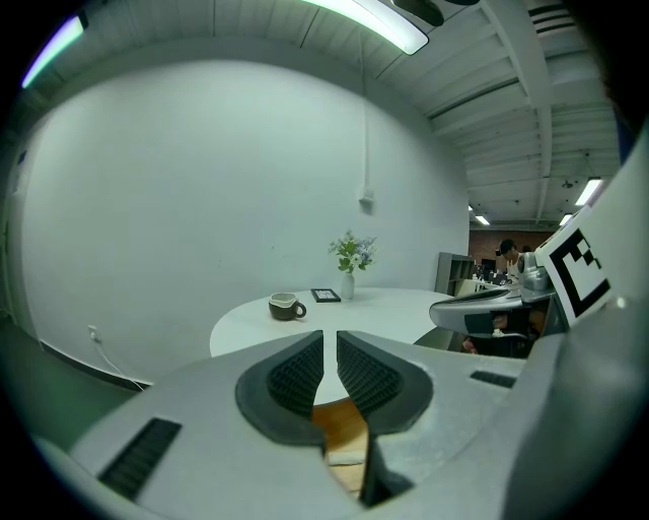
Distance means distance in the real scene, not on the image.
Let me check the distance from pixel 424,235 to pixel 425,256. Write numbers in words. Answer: eight inches
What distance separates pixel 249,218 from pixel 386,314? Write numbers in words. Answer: twenty-nine inches
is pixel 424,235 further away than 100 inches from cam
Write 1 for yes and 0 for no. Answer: 0
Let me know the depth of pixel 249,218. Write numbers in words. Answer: twenty-six inches
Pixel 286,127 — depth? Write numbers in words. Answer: twenty-six inches
